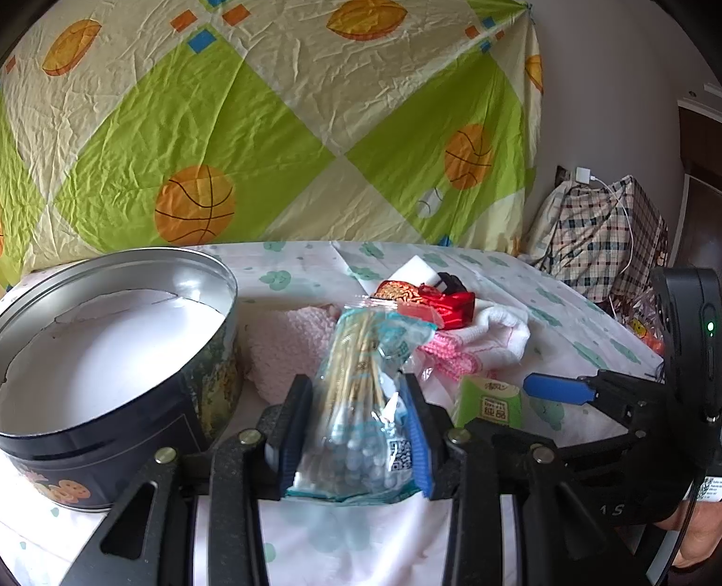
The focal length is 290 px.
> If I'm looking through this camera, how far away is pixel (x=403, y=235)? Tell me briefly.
The camera sees pixel (x=403, y=235) at a depth of 0.599 meters.
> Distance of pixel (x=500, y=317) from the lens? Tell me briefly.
The camera sees pixel (x=500, y=317) at a depth of 0.238 meters.
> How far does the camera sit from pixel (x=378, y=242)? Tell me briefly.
Seen from the camera, pixel (x=378, y=242) lies at a depth of 0.574 meters.
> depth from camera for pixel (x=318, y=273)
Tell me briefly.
Pixel (x=318, y=273) has a depth from the camera of 0.406 meters.
